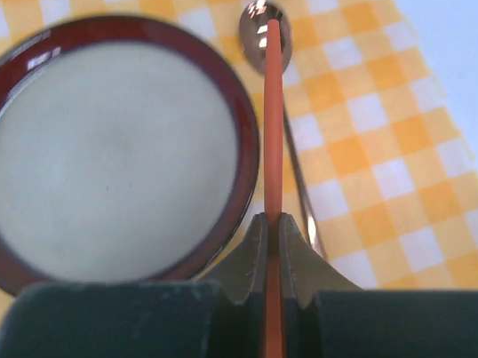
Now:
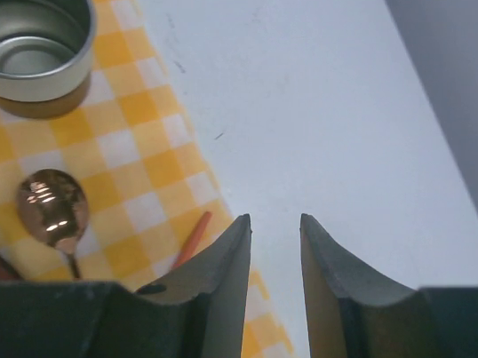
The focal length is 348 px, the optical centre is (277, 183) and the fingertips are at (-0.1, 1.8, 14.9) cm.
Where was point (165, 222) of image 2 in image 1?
[361, 63]
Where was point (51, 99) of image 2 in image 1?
out of view
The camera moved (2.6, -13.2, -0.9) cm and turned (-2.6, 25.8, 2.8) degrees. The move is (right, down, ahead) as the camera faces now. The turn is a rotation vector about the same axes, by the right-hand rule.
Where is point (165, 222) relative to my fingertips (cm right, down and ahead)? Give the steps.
In image 1: (361, 63)
Lens distortion: small
Corrected for the turn = (361, 63) rotated by (2.6, -25.8, -2.8) degrees = (195, 45)
Shift in y = 45 - 222 = -177 px
Pixels from centre = 45 - 183 = -138 px
Depth = (focal length × move down - pixels from centre × move ahead) / shift = (348 × (-13.2) - (-138) × (-0.9)) / (-177) = (-4593.6 - 124.2) / (-177) = -4717.8 / (-177) = 26.7 cm
Right of the camera = (x - centre x) × depth / focal length = (165 - 277) × 26.7 / 348 = -8.6 cm
Down from the camera = (y - centre y) × depth / focal length = (222 - 183) × 26.7 / 348 = 3.0 cm
Offset = (right, down, depth) - fingertips = (-8.6, 3.0, 26.7) - (-0.1, 1.8, 14.9) = (-8.5, 1.2, 11.8) cm
Is that point where the fingertips would close? no
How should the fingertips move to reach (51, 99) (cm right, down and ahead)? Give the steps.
In image 1: out of view, so can't triangulate
Depth by eye ≈ 21.0 cm
Right of the camera ≈ -13.8 cm
Down from the camera ≈ -5.1 cm
Offset = (right, down, depth) - fingertips = (-13.8, -5.1, 21.0) - (-0.1, 1.8, 14.9) = (-13.7, -6.9, 6.1) cm
Is that point where the fingertips would close? no
